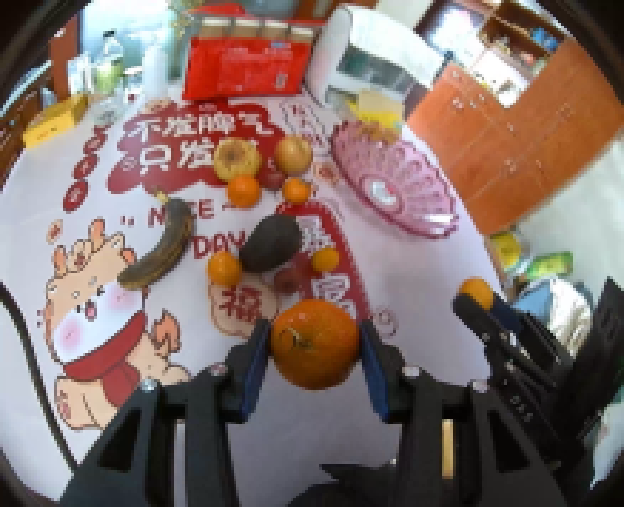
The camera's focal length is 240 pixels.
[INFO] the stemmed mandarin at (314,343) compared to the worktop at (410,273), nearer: stemmed mandarin
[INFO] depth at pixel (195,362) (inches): 8.7
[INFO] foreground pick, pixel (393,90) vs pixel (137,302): pixel (137,302)
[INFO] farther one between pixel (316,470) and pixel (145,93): pixel (145,93)
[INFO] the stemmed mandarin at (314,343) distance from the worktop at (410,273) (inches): 12.8
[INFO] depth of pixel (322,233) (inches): 13.6
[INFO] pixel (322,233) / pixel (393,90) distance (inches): 19.0
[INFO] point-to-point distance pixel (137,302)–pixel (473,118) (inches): 87.4
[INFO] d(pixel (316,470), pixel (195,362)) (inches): 7.5
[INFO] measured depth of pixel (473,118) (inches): 51.9
